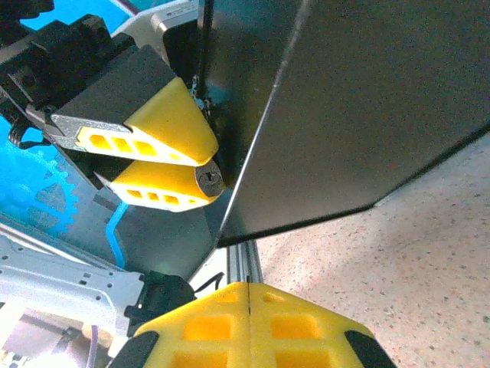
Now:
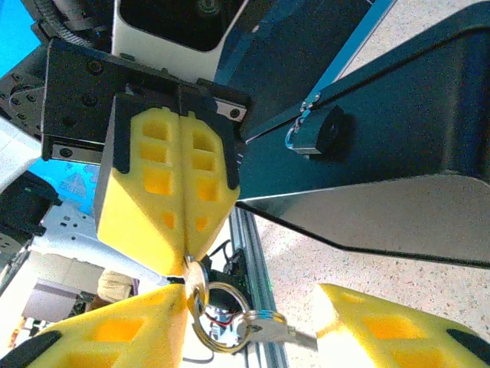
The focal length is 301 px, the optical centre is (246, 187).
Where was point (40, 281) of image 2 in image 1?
[28, 312]
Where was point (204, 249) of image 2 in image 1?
moved
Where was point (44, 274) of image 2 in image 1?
[32, 305]
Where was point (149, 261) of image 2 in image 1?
moved
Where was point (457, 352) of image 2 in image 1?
on the gripper
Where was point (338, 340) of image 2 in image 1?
on the gripper
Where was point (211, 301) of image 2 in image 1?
hidden
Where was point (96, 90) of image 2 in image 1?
out of view
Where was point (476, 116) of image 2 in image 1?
out of view
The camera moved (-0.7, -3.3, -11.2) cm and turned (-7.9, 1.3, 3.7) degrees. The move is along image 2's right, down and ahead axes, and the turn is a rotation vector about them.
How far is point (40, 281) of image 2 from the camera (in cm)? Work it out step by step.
Match in image 1: (28, 312)
Lens distortion: small
Without the rotation = (28, 312) rotated by (7.9, -1.3, -3.7) degrees = (35, 281)
Parallax in x = 35 - 40 = -5 px, too small to triangulate
Estimated depth ≈ 517.7 cm
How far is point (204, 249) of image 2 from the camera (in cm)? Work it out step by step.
Match in image 1: it moved, so can't triangulate
Estimated depth ≈ 10.7 cm
